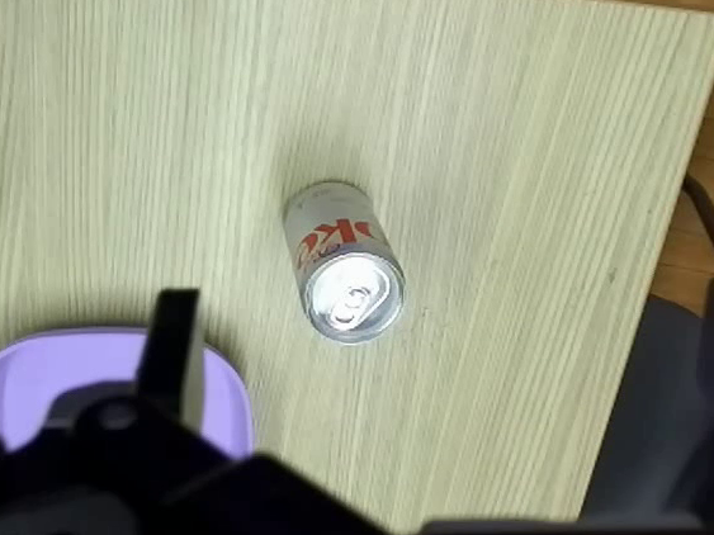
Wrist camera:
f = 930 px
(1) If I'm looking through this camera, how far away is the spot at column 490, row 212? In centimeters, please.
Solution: approximately 59.5 centimeters
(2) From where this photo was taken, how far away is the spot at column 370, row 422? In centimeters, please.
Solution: approximately 65.5 centimeters
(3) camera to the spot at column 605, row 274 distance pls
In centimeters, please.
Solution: approximately 62.7 centimeters
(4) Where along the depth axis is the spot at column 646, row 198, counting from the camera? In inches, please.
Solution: approximately 23.9 inches
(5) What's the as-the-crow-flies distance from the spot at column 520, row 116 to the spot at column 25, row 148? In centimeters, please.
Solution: approximately 29.8 centimeters
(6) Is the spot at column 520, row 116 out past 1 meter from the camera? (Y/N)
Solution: N
